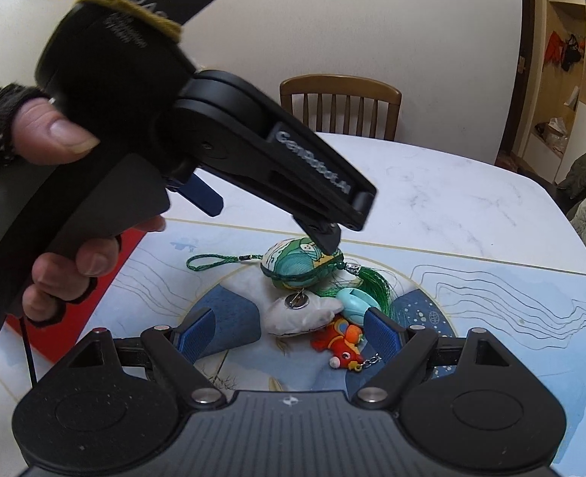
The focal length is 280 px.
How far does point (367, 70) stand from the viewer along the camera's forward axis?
0.927 m

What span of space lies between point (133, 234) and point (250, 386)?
0.703ft

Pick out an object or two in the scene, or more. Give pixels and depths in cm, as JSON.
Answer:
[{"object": "blue placemat", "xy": [501, 306], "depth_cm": 21.8}, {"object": "green-and-cream sachet", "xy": [304, 268], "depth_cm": 19.9}, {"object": "red box", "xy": [94, 300], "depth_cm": 22.8}, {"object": "white plush", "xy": [300, 314], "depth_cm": 19.1}, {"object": "teal clip", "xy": [353, 304], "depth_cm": 20.1}]

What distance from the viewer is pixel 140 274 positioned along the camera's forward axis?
0.862 ft

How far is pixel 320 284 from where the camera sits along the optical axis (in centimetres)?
21.7

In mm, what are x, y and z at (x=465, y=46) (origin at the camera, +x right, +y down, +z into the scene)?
(665, -740, 748)

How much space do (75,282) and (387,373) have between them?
0.363ft

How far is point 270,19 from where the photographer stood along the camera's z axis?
2.792 ft

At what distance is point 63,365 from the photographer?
5.5 cm

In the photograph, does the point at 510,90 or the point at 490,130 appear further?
the point at 490,130

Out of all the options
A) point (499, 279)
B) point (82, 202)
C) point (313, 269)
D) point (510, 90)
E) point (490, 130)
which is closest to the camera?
point (82, 202)

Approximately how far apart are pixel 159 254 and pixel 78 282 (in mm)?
209

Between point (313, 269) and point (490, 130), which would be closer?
point (313, 269)

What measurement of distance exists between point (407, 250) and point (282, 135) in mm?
240

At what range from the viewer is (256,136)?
7.6cm

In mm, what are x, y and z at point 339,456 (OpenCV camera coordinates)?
(8, 38, 38)

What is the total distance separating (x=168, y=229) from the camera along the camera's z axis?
12.45 inches

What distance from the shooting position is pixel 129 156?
0.080m
